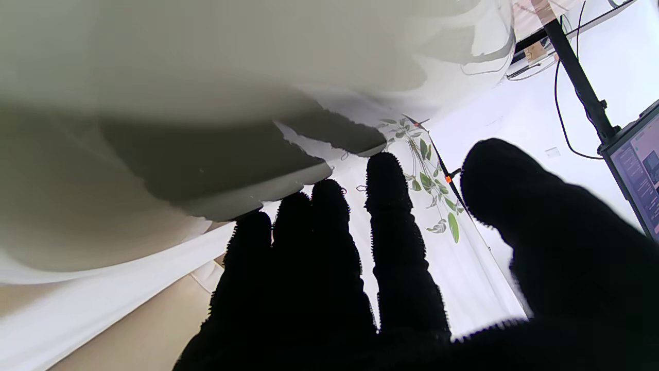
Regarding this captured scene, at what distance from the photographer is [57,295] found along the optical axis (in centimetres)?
25.4

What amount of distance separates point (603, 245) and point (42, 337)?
1.235ft

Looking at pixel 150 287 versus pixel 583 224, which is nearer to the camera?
pixel 583 224

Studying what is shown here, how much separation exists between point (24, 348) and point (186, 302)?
130mm

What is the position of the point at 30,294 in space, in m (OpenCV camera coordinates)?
(-0.265, 0.097, 0.242)

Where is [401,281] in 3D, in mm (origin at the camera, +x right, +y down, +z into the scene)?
(23, 32, 94)

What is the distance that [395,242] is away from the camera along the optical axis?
10.3 centimetres

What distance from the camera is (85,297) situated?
267mm

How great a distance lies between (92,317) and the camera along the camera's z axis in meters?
0.268

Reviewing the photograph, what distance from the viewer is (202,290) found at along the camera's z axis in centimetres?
34.3

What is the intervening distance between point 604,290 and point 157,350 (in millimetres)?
364

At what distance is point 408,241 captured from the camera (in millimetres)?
103

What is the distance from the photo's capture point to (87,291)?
0.885ft

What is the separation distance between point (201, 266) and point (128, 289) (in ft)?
0.262

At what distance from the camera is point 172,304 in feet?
1.034

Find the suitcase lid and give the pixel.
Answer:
[155, 103]
